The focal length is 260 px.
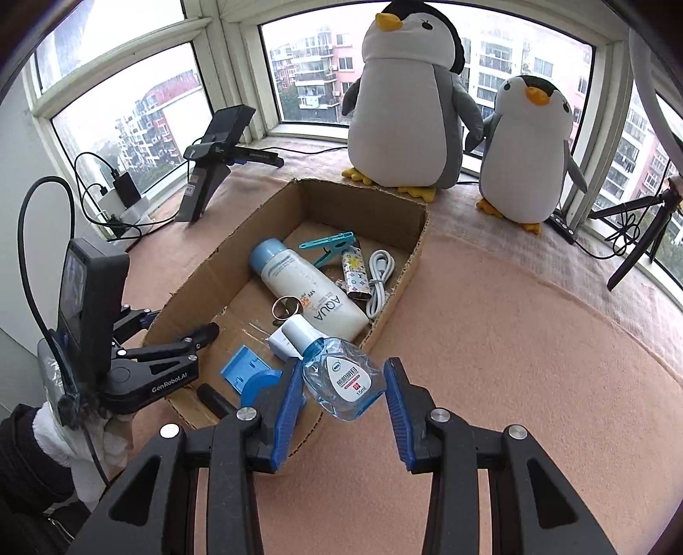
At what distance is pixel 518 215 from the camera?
11.44 inches

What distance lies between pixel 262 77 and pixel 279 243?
1.601 feet

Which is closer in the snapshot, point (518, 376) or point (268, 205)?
point (518, 376)

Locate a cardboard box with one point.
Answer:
(200, 286)

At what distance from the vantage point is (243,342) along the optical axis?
239 millimetres

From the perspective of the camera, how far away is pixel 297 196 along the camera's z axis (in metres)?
0.301

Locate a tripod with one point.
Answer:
(652,238)

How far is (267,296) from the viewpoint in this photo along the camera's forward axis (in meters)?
0.270

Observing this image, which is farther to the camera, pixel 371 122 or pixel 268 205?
pixel 371 122

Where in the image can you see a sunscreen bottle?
(307,286)

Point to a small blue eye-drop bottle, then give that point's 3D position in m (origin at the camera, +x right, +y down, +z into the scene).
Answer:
(341, 380), at (0.000, 0.034, 0.104)

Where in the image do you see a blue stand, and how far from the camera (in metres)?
(249, 373), 0.213 metres

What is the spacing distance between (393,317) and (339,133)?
0.426 metres

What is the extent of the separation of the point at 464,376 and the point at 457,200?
0.857ft

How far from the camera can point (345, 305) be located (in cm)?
22.7

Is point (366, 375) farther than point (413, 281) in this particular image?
No

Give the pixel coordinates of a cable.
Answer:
[377,277]

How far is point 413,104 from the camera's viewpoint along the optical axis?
256 millimetres

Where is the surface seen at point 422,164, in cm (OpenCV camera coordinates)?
(10.8, -17.8, 31.3)

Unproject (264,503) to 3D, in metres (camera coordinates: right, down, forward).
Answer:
(-0.063, 0.168, 0.158)

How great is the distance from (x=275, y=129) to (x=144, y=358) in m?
0.601

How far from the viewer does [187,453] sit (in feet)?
0.195

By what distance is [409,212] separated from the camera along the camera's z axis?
0.248 m
